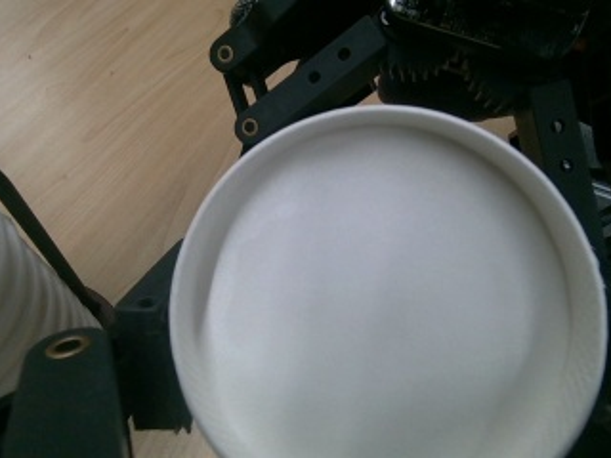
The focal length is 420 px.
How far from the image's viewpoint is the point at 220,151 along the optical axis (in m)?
0.329

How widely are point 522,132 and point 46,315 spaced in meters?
0.181

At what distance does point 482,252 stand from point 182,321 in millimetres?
57

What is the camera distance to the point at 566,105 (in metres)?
0.098

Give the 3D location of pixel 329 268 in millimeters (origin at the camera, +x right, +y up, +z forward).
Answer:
(5, -8, 80)

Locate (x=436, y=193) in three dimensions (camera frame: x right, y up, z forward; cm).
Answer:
(2.5, 0.7, 7.8)

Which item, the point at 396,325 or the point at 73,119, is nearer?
the point at 396,325

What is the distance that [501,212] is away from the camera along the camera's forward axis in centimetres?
7.6

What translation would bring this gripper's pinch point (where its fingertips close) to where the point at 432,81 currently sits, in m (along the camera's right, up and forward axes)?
(0.019, 0.049, 0.001)

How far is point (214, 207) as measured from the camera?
7.8 centimetres

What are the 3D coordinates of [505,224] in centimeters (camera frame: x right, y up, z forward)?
(3.7, 0.1, 7.5)

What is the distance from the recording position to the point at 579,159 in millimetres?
98

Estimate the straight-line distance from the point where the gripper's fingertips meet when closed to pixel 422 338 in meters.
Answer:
0.038

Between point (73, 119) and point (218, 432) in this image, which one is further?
point (73, 119)

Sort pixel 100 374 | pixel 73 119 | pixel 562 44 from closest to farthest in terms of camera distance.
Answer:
pixel 100 374, pixel 562 44, pixel 73 119

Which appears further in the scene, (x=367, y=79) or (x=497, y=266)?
(x=367, y=79)

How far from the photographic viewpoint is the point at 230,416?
0.253 ft

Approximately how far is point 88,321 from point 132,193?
112mm

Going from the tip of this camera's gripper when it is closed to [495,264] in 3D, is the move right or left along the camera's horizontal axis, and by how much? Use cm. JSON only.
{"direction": "right", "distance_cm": 1.9}

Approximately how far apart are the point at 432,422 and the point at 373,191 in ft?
0.147

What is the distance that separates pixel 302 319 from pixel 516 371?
0.133ft

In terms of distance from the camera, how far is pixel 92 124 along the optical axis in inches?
13.10

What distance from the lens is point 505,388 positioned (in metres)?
0.073

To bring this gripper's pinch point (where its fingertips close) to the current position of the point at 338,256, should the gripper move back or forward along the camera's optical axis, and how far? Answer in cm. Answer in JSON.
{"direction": "back", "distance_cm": 3.2}

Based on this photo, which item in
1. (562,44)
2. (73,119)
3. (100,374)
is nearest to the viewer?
(100,374)

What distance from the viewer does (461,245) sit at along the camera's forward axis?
0.253 feet

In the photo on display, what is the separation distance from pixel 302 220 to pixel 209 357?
0.104 feet
